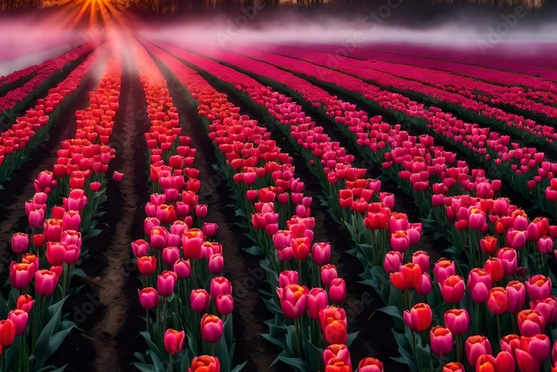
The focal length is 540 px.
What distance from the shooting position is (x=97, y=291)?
489cm

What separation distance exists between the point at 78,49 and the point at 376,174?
34850 mm

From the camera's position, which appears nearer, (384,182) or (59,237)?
(59,237)

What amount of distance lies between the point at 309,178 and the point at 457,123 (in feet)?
8.64

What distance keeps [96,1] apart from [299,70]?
194 ft

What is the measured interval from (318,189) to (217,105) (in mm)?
3718

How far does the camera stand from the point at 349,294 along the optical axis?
4.62 m

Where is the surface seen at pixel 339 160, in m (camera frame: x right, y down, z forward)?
(0.73, -0.31, 6.35)

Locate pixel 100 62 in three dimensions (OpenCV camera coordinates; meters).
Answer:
(-9.05, -6.32, 27.85)

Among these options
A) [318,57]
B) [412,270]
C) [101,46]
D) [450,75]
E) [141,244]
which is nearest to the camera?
[412,270]

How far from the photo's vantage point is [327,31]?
6344 cm

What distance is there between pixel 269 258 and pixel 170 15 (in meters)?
80.9

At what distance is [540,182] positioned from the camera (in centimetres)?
594

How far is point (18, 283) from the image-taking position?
3.27 meters

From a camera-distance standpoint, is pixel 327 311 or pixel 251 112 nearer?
pixel 327 311

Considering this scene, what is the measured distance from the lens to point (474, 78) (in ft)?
61.8

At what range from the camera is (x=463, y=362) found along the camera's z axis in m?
2.86

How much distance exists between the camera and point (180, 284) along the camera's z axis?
3892 mm

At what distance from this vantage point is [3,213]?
6581 millimetres

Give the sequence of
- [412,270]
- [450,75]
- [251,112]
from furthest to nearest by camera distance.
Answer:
[450,75] > [251,112] > [412,270]

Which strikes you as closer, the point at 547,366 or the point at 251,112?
the point at 547,366

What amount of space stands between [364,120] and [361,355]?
6403 millimetres

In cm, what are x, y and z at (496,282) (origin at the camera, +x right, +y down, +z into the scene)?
(139, 62, 341)
